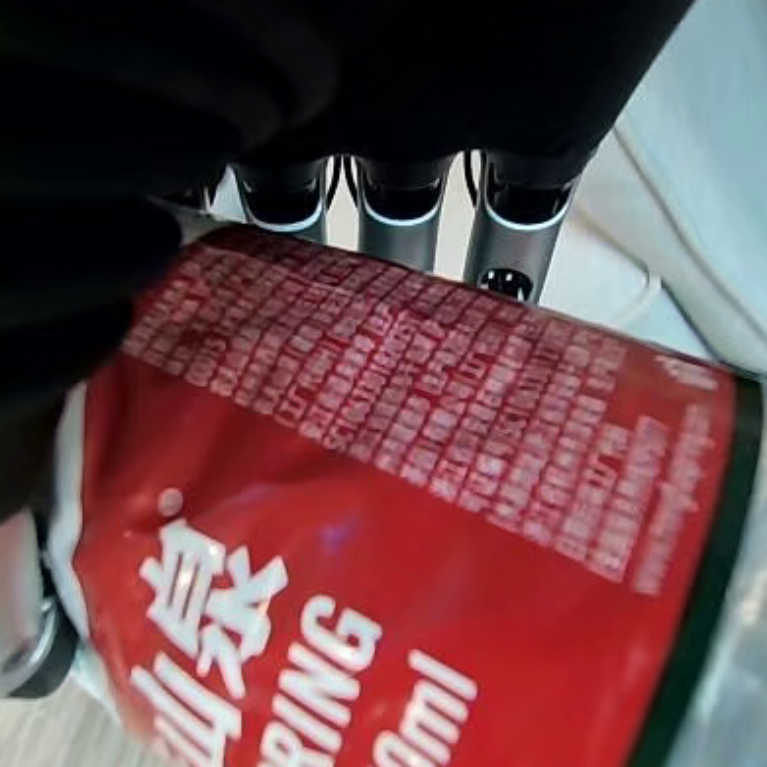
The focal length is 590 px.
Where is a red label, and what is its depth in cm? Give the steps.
Position in the image: (399, 503)
Edges: (82, 464), (672, 641)
Apparent size = sqrt((672 - 82)^2 + (641 - 464)^2) = 616 px
Physical size: about 7.4 cm
Depth = focal length * physical size / apparent size = 590 * 7.4 / 616 = 7.1 cm
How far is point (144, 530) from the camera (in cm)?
7.6
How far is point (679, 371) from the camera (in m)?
0.080
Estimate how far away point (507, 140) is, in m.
0.075
